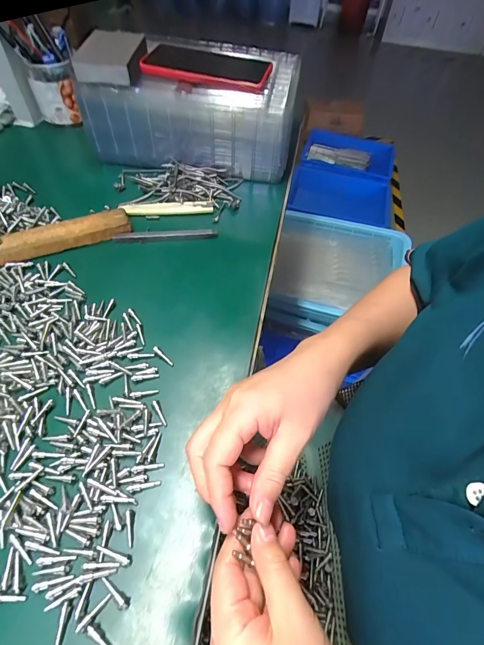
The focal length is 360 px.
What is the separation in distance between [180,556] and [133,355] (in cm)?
16.8

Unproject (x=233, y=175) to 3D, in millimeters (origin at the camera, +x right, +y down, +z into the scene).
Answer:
(-13, -208, 506)

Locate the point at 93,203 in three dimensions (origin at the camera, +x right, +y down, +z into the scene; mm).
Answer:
(-275, -220, 658)

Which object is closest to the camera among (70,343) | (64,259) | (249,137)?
(70,343)

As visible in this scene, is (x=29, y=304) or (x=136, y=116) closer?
(x=29, y=304)

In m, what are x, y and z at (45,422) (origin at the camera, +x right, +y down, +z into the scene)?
(-0.163, 0.083, 0.296)

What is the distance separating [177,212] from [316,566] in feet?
1.385

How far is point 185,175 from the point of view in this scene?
0.483 m

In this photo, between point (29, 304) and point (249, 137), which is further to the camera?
point (249, 137)

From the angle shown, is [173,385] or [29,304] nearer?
[173,385]

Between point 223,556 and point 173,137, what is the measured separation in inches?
18.29

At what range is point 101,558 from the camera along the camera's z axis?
242 millimetres

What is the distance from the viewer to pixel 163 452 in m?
0.288

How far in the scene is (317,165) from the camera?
1499 millimetres

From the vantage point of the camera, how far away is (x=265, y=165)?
484 millimetres

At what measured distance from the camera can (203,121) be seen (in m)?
0.443

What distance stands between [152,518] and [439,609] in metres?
0.184

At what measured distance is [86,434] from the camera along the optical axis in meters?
0.290

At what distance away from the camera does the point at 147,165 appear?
50.7 cm

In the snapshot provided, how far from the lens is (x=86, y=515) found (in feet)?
0.842

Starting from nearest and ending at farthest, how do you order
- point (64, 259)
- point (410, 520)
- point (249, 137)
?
point (410, 520)
point (64, 259)
point (249, 137)

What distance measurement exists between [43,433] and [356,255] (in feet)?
2.374

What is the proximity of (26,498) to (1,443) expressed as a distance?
5.0 cm
